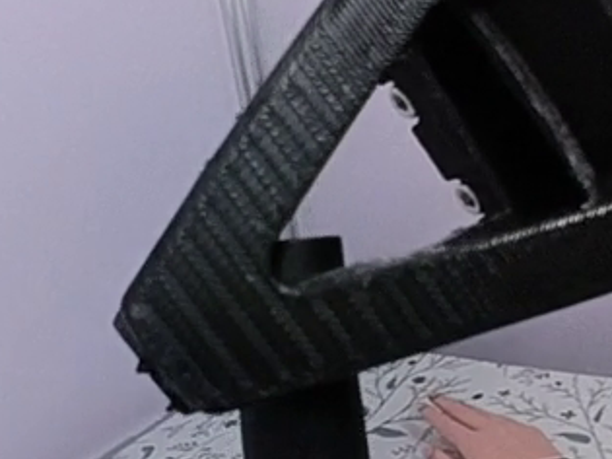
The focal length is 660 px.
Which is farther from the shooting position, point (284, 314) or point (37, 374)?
point (37, 374)

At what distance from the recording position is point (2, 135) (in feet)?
1.906

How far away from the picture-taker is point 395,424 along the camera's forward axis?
0.601 meters

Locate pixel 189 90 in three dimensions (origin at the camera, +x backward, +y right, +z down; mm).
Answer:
(-762, -137, -164)

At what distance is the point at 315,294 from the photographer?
69 mm

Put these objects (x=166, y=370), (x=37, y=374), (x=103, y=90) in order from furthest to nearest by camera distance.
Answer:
(x=103, y=90) → (x=37, y=374) → (x=166, y=370)

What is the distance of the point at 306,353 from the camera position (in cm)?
6.9

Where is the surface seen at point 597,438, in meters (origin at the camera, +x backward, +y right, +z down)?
(-0.505, 0.248, 0.175)

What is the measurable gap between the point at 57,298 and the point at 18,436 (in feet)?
0.473

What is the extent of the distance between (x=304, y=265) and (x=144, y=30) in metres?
0.700

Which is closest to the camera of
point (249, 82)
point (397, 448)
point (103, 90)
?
point (397, 448)

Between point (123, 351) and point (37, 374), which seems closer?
point (37, 374)

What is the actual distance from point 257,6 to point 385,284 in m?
0.781

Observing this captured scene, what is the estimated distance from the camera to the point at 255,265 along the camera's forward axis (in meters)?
0.068

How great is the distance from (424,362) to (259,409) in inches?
25.68

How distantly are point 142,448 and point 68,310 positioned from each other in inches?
6.30

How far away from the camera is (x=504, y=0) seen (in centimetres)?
7.8

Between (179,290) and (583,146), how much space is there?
5.3 centimetres

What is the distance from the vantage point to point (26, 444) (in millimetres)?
593

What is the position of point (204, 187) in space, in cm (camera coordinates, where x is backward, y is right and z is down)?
(-6.8, -1.0, -0.4)

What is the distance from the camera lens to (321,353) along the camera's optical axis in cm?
6.9

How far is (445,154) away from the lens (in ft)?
0.337
